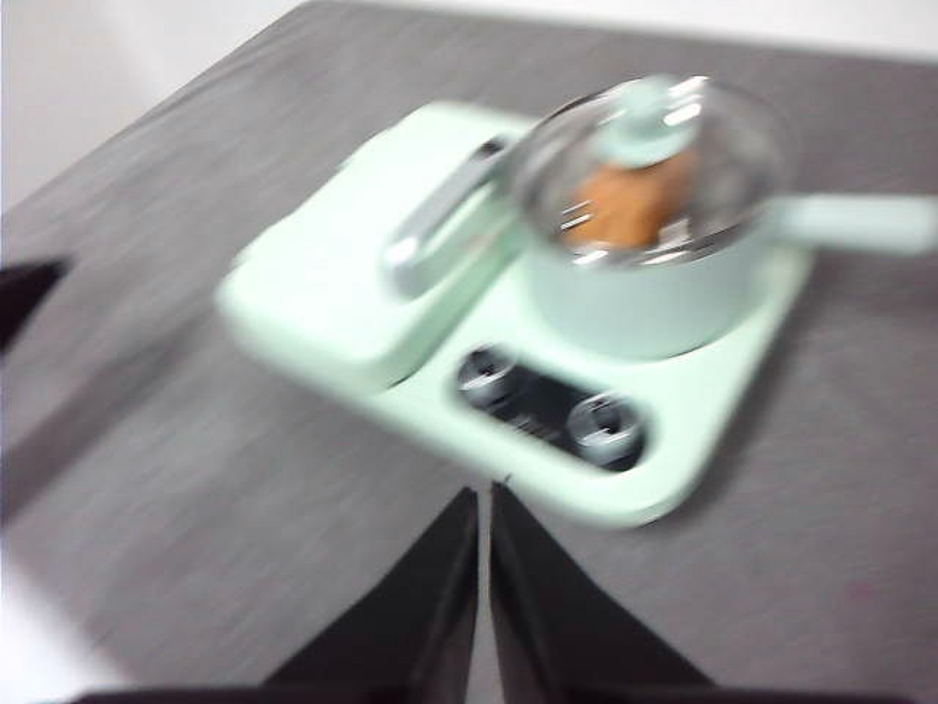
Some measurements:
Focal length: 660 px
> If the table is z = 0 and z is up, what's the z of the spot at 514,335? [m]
about 0.054 m
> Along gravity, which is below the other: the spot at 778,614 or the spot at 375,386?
the spot at 778,614
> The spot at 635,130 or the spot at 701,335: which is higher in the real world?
the spot at 635,130
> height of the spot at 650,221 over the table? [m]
about 0.120 m
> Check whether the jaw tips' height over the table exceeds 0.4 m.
no
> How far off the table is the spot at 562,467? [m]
about 0.054 m
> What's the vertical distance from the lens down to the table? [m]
about 0.384 m
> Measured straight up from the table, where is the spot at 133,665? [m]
about 0.000 m
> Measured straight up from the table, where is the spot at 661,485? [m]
about 0.053 m
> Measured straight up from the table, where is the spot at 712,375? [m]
about 0.054 m
